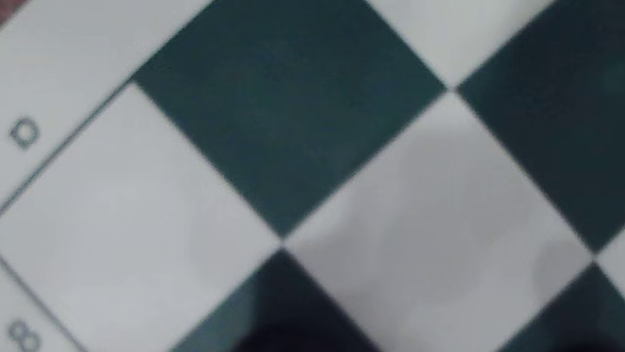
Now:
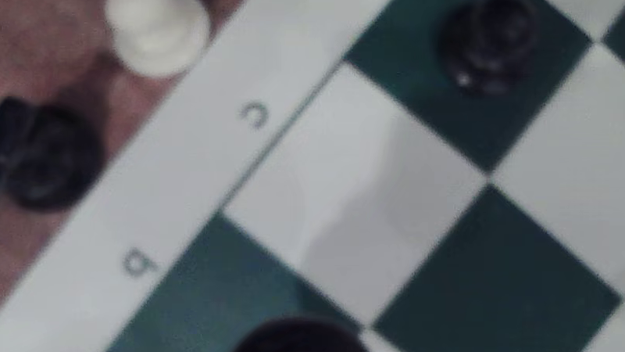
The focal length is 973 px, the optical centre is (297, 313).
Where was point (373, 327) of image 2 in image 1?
[457, 89]
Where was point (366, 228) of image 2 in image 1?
out of view
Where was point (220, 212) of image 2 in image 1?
out of view
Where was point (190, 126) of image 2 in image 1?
out of view
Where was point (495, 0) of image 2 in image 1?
out of view
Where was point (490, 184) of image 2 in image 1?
out of view
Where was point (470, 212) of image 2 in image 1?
out of view
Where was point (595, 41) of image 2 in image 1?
out of view
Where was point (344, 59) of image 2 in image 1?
out of view
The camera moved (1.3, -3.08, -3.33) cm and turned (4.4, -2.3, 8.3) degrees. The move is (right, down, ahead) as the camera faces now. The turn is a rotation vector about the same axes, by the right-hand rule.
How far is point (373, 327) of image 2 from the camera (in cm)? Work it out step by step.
In image 1: (457, 89)
Lens distortion: too large to triangulate
Depth by eye ≈ 18.6 cm
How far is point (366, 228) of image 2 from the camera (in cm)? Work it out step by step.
In image 1: out of view, so can't triangulate
Depth by eye ≈ 18.4 cm
